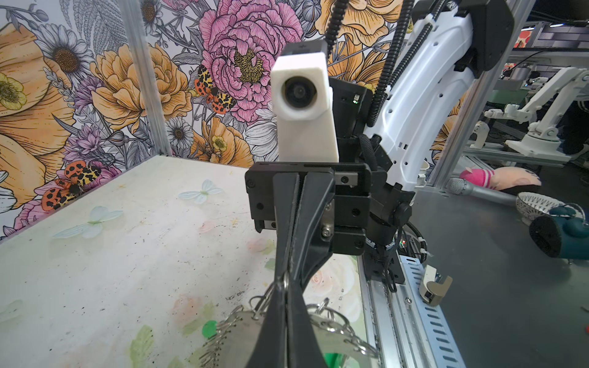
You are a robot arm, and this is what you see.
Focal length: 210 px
The surface at (x=68, y=199) vs the surface at (x=83, y=225), which is nearer the lens? Return JSON.
Answer:
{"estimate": "surface at (x=83, y=225)"}
Which is nearer to us in this shot, the surface at (x=84, y=49) or the surface at (x=169, y=265)? Return JSON.
Answer:
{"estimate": "surface at (x=169, y=265)"}
How far does the surface at (x=370, y=307) lie from the point of view of this shot (mm)? Return JSON.
Answer:
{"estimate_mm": 350}
From where this photo was taken, how far away is the surface at (x=319, y=109) (mm)? Return JSON.
Answer:
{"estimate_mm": 130}
Could you check if the surface at (x=484, y=211) is closer to the camera than 880 mm? Return JSON.
Answer:
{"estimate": true}
